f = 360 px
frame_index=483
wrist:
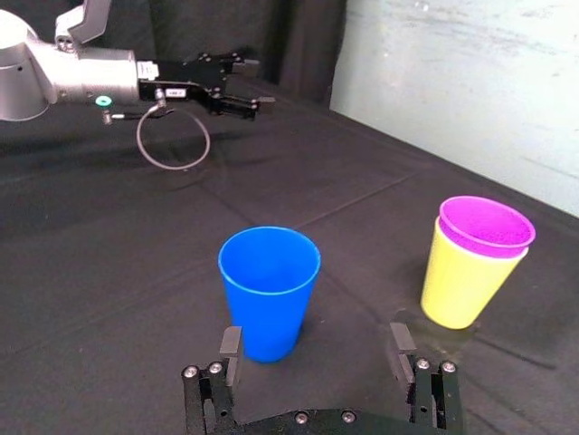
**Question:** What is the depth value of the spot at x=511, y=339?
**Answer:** About 286mm from the camera.

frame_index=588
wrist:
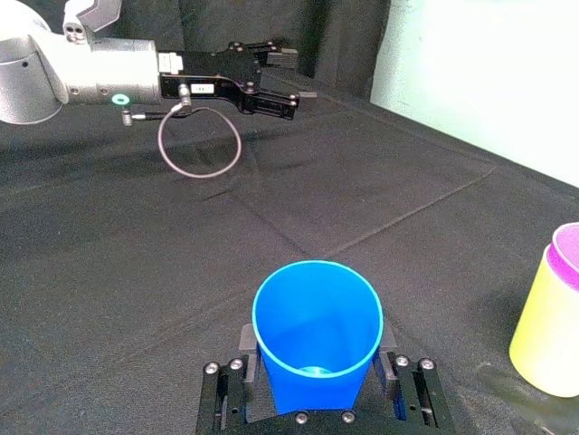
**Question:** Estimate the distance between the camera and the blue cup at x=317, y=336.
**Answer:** About 203mm.

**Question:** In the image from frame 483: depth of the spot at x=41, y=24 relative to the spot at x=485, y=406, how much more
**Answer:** The spot at x=41, y=24 sits 473mm further back.

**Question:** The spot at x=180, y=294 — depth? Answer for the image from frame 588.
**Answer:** Close to 276mm.

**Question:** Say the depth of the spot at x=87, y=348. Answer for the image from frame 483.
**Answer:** About 254mm from the camera.

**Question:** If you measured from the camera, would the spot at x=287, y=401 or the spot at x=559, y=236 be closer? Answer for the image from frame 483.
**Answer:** Looks like the spot at x=287, y=401.

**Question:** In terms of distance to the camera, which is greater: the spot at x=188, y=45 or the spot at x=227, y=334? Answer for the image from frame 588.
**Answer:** the spot at x=188, y=45

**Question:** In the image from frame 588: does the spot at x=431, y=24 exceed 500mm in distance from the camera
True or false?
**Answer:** true

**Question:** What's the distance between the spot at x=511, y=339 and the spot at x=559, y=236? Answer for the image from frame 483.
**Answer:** 199mm

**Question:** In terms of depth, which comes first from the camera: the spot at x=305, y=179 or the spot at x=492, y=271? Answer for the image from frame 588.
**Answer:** That's the spot at x=492, y=271.

